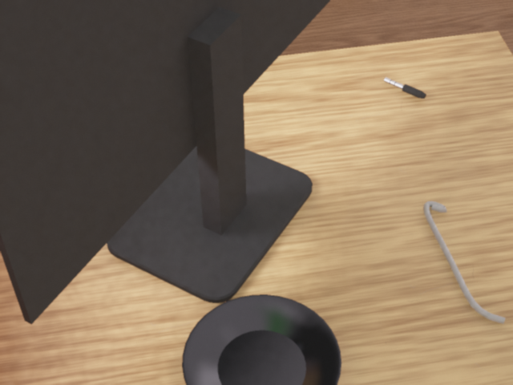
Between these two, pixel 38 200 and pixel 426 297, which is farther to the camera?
pixel 426 297

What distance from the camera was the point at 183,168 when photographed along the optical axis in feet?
3.54

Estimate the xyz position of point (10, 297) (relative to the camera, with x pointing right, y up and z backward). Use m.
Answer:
(-0.269, -0.114, -0.960)

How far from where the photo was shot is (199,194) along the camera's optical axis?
104.9 centimetres

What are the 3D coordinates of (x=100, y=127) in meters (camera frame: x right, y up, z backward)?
(-0.133, 0.056, -0.747)

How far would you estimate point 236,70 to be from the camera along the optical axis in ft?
2.87

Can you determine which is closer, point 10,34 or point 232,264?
point 10,34

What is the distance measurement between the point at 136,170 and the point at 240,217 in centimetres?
22.1

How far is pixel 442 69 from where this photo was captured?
1221 mm

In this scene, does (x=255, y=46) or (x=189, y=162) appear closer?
(x=255, y=46)

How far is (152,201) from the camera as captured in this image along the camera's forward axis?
1042mm

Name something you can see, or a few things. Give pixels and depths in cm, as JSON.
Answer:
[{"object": "monitor", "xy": [128, 129], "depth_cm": 78.9}]

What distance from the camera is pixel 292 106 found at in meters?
1.17

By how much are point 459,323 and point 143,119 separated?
0.40 meters

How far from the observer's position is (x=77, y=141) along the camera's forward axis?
2.378 feet

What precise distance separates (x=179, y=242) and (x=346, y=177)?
0.23 m

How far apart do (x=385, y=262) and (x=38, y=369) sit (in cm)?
39.3

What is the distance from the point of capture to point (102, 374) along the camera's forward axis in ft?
2.93
